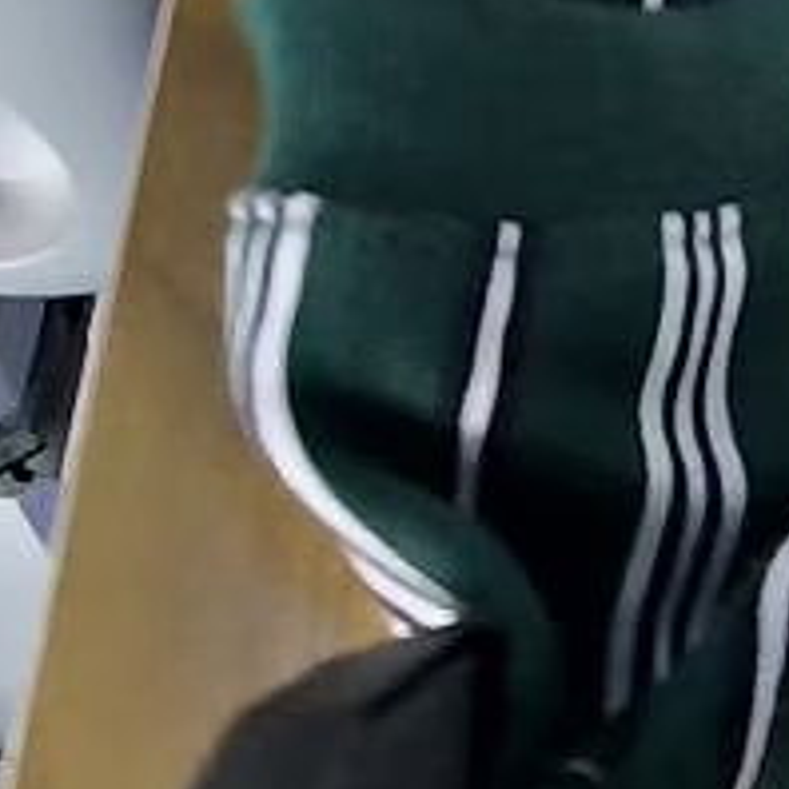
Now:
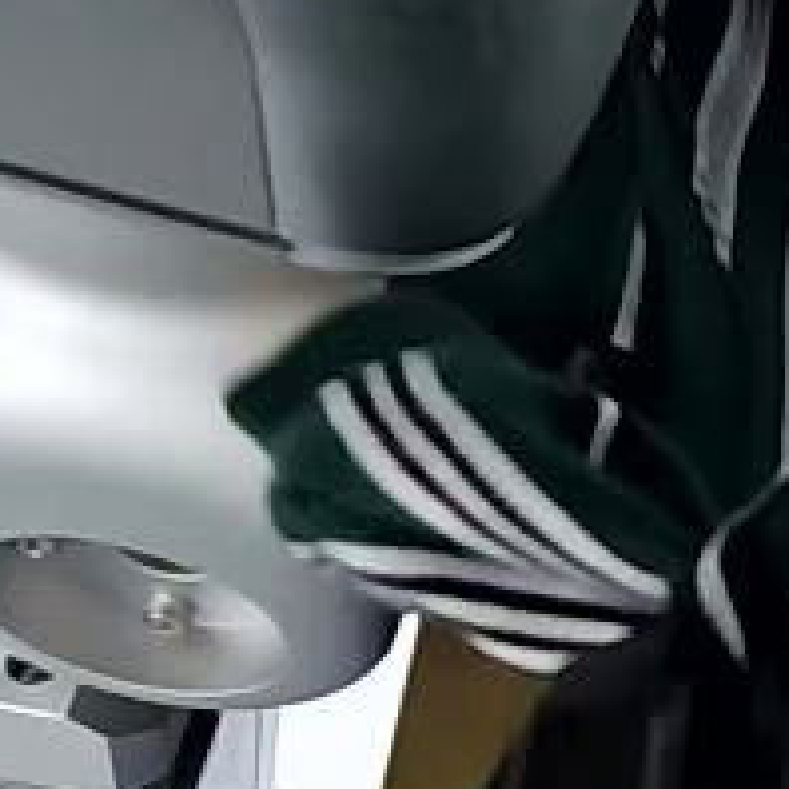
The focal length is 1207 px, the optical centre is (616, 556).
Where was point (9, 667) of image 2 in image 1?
out of view
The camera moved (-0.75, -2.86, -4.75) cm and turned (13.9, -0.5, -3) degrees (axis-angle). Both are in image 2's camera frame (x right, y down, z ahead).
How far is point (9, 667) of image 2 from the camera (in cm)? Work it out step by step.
Same point in image 1: out of view, so can't triangulate
Estimated depth ≈ 24.1 cm
